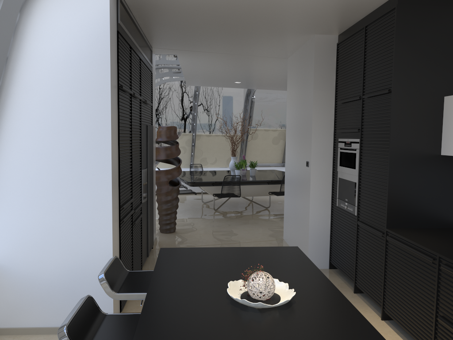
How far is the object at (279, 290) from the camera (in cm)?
196.9
